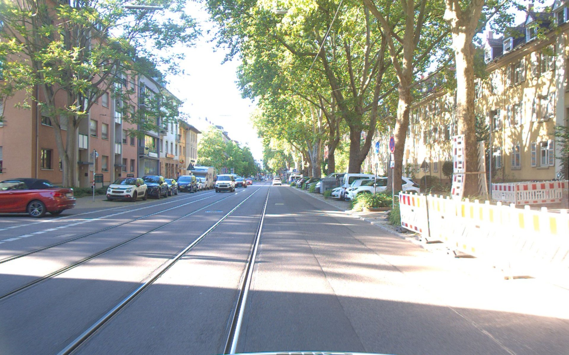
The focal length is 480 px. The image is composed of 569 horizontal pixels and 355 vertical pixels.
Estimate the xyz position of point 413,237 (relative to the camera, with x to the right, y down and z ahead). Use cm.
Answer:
(329, 159, 1264)

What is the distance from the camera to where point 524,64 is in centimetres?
3382

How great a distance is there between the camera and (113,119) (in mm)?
46106

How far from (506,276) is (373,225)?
28.9ft

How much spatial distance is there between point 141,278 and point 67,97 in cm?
3303

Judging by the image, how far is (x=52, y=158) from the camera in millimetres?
33915

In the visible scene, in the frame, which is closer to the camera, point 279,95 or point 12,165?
point 12,165

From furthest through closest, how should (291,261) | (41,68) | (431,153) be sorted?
(431,153) → (41,68) → (291,261)

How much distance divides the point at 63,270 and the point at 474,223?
7315mm

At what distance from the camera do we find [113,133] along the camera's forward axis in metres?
46.1

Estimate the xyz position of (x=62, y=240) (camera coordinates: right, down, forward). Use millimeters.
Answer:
(-5429, 1508, 11461)

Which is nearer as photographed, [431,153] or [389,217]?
[389,217]

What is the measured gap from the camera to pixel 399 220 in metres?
14.7

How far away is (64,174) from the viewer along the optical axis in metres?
35.6

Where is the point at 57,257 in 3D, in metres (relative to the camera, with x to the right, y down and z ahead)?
(-4.38, 1.49, 9.05)

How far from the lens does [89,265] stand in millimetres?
8303

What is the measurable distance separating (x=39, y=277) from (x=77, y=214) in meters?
12.6

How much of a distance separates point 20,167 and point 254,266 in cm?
2811

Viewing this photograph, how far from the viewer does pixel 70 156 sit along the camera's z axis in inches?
1216

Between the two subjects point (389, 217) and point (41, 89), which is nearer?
point (389, 217)

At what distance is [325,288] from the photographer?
667 centimetres

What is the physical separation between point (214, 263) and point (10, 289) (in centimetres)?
316

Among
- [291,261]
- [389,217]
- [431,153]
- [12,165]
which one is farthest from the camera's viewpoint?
[431,153]
